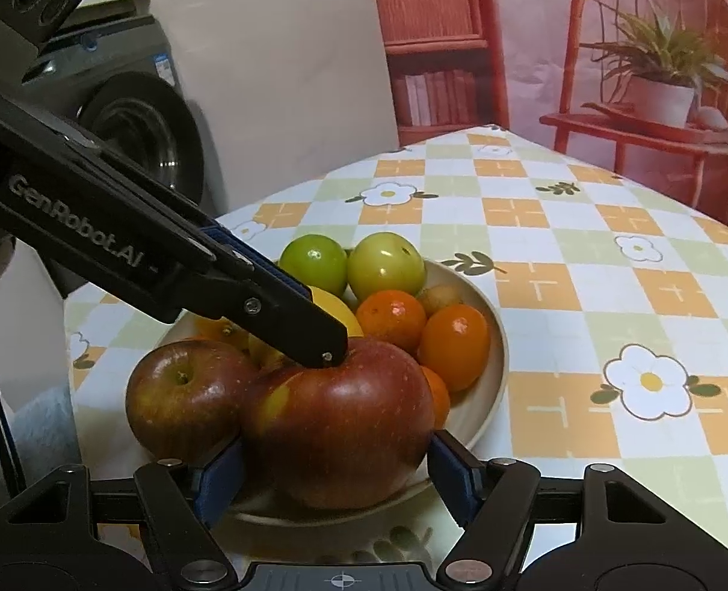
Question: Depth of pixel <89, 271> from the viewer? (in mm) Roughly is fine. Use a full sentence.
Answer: From the lens, pixel <89, 271> is about 81 millimeters away.

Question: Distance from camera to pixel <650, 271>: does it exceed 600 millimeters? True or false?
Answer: false

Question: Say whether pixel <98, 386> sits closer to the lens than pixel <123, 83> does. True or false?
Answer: true

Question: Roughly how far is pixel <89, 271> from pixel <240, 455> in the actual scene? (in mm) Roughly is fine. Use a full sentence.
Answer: The Euclidean distance from pixel <89, 271> to pixel <240, 455> measures 68 millimeters.

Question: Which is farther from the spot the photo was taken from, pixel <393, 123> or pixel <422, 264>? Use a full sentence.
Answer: In terms of distance to the camera, between pixel <393, 123> and pixel <422, 264> the larger belongs to pixel <393, 123>.

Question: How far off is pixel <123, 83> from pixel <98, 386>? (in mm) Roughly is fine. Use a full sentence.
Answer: As the crow flies, pixel <98, 386> to pixel <123, 83> is 918 millimeters.

